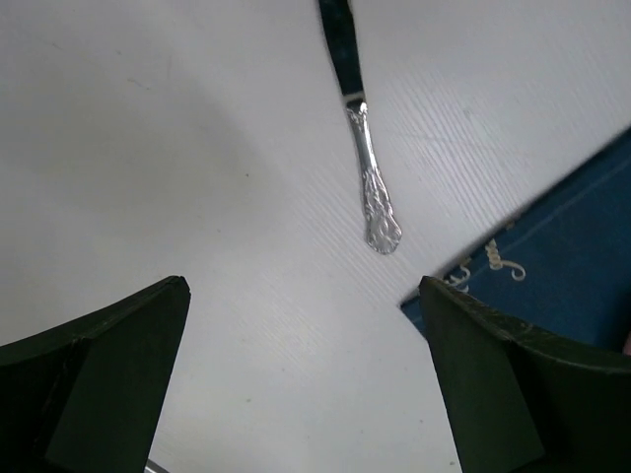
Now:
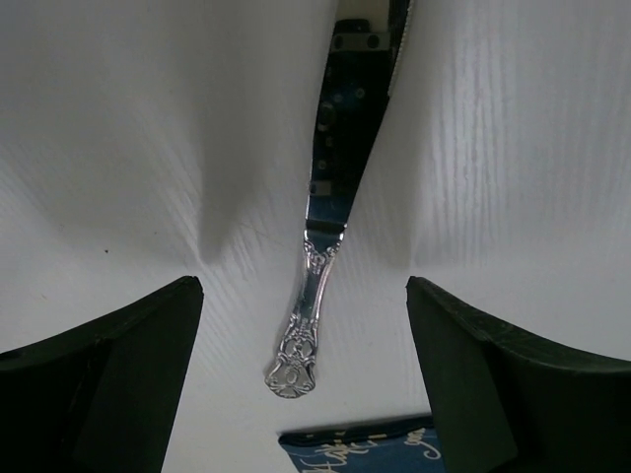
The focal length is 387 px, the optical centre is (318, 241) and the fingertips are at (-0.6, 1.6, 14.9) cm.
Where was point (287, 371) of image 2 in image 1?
[379, 225]
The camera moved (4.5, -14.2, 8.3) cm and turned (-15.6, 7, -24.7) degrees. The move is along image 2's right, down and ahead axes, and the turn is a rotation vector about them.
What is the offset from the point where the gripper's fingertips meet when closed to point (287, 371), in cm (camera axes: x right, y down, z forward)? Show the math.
In image 1: (379, 225)
Lens distortion: small
With the camera's turn undone = (379, 225) rotated by (15.6, -7, 24.7) degrees = (358, 138)
Shift in y = 138 − 371 = -233 px
Pixels from centre = 138 − 241 = -103 px
Depth = (focal length × move down − pixels from centre × move ahead) / shift = (387 × (-14.2) − (-103) × 8.3) / (-233) = (-5495.4 − (-854.9)) / (-233) = -4640.5 / (-233) = 19.9 cm
Right of the camera = (x − centre x) × depth / focal length = (287 − 318) × 19.9 / 387 = -1.6 cm
Down from the camera = (y − centre y) × depth / focal length = (371 − 241) × 19.9 / 387 = 6.7 cm
Offset = (right, down, depth) − fingertips = (-1.6, 6.7, 19.9) − (-0.6, 1.6, 14.9) = (-1.0, 5.1, 5.0) cm
Between the fingers? no
